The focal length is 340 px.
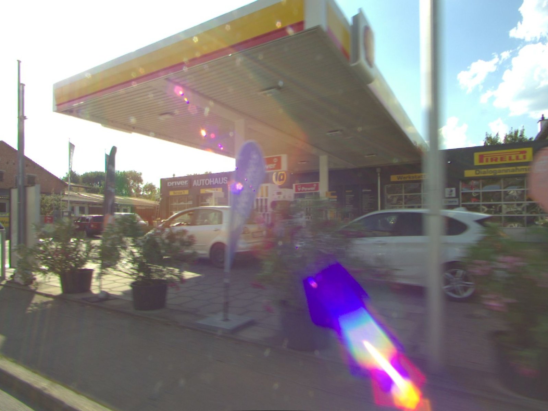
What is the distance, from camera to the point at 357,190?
73.1 ft

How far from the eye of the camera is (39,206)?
6461 mm

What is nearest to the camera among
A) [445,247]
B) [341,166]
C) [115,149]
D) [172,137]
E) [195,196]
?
[445,247]

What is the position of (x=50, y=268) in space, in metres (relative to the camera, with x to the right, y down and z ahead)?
(-3.57, 0.96, 5.30)

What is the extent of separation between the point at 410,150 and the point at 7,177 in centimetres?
4599

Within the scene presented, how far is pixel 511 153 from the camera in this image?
18.0 m

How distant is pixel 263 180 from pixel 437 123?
8.38ft

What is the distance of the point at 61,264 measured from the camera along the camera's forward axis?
5461mm

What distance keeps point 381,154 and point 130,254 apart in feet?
53.6

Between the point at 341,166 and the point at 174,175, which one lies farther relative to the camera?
the point at 174,175

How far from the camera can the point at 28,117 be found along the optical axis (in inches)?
263

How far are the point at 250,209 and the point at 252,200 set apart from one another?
142 millimetres

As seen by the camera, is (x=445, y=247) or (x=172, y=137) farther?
(x=172, y=137)

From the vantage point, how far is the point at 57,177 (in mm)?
47128

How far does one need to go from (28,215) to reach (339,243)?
6474 millimetres

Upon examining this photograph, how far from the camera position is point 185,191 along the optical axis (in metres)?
30.4

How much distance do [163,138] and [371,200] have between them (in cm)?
1347

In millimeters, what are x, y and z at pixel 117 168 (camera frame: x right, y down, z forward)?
(-2758, -625, 5920)

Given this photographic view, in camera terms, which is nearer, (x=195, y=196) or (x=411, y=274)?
(x=411, y=274)

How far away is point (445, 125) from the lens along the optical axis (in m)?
2.73

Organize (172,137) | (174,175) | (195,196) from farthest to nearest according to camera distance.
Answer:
(174,175), (195,196), (172,137)

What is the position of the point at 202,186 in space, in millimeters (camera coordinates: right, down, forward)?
(-6262, -1614, 29309)

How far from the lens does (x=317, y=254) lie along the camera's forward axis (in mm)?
3102
